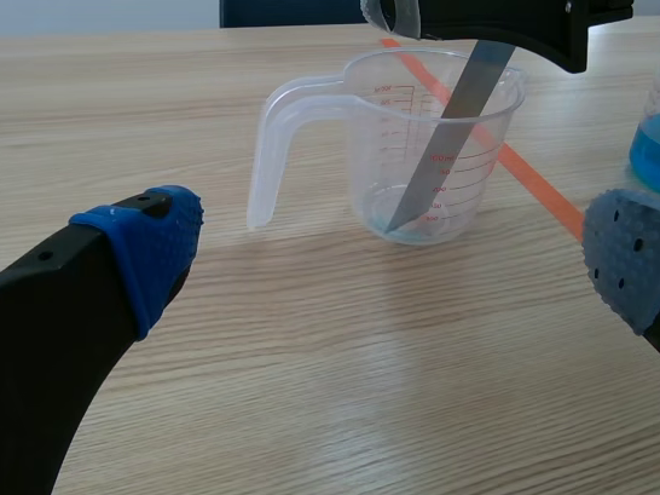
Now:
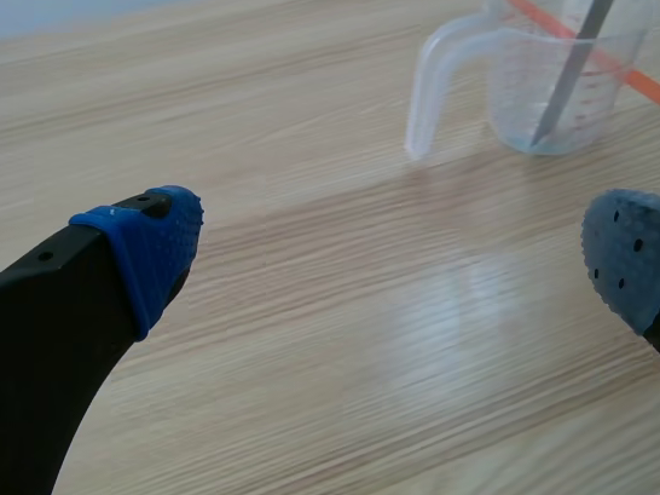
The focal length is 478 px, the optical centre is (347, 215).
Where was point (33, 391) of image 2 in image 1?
on the gripper
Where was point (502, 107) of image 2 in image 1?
[354, 182]
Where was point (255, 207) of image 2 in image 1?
hidden
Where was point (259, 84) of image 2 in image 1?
[129, 124]
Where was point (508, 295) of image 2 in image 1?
[299, 413]
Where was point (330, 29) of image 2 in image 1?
[233, 82]
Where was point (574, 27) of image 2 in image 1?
hidden
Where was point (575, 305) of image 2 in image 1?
[377, 437]
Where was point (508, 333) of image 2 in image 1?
[279, 466]
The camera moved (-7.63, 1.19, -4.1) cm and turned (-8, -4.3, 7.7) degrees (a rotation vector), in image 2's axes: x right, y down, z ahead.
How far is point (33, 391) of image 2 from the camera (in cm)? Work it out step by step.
Match in image 1: it moves with the camera, so can't triangulate
Depth by eye: about 6.9 cm
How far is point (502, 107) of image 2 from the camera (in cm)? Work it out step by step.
Match in image 1: (354, 182)
Lens distortion: small
Corrected for the turn = (354, 182) rotated by (8, 4.3, -7.7) degrees = (381, 111)
Disparity in x = 381 - 502 = -121 px
Pixels from centre = 381 - 347 = 34 px
Depth = (focal length * move right - pixels from centre * move ahead) / disparity = (478 * (-7.63) - 34 * (-4.1)) / (-121) = (-3647.14 - (-139.4)) / (-121) = -3507.74 / (-121) = 29.0 cm
